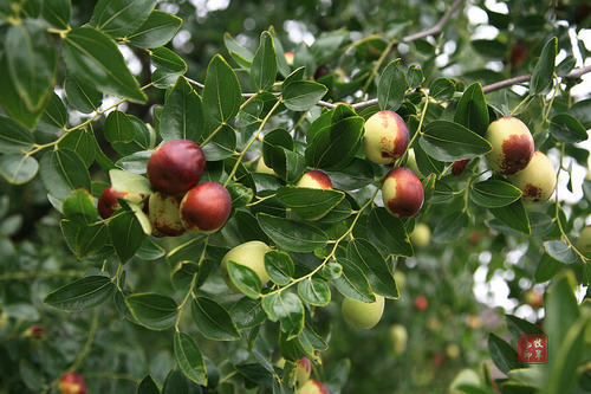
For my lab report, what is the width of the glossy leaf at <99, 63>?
about 2.1 centimeters

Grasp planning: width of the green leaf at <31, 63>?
about 2.0 centimeters

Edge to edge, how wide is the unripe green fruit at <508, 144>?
about 2.2 centimeters

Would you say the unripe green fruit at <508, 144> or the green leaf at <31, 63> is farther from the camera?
the unripe green fruit

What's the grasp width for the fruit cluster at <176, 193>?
about 6.0 centimeters

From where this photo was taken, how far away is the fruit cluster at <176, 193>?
about 36.0 centimeters

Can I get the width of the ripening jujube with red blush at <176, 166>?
about 2.9 centimeters

